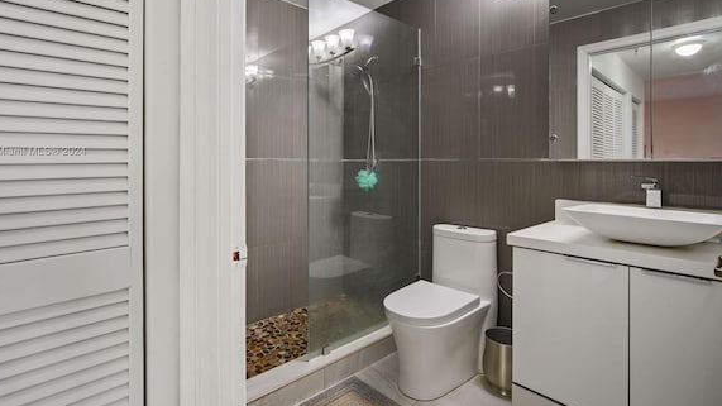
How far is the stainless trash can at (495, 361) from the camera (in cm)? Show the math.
Edge pixels: (500, 326), (499, 394)
Actual size ≈ 35.8 cm
Size in the image = √((500 − 499)² + (394 − 326)²) = 68 px
Focal length ≈ 370 px
Distance = focal length × actual size ÷ size in the image = 370 × 35.8 ÷ 68 = 194.8 cm
